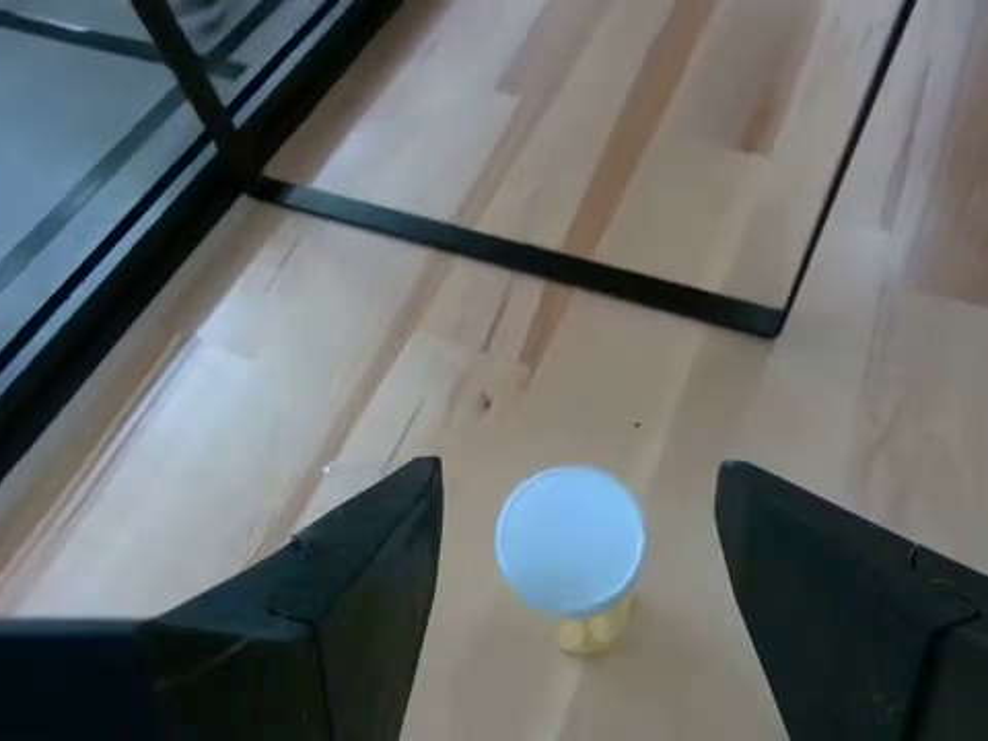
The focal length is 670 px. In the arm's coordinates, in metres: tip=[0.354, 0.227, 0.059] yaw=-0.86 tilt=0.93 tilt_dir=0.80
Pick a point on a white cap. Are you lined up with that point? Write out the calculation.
White cap: pixel (569, 552)
Where the gripper would land, going straight down: (595, 512)
Gap right in the image ≈ -0.004 m
Gap up in the image ≈ -0.007 m
Image right, in the arm's axes = (cos(yaw), sin(yaw)) = (cos(-0.86), sin(-0.86)) = (0.652, -0.758)
Image up, in the arm's axes = (-sin(yaw), cos(yaw)) = (0.758, 0.652)
Move = gap right · image right + gap up · image up = -0.004 · (0.652, -0.758) + (-0.007) · (0.758, 0.652) = (-0.008, -0.002) m
New position = tip + move = (0.354, 0.227) + (-0.008, -0.002) = (0.346, 0.225) m
Length of the move = √((-0.008)² + (-0.002)²) = 0.008 m
Lined up (within 0.02 m)? 0.008 < 0.02, so yes
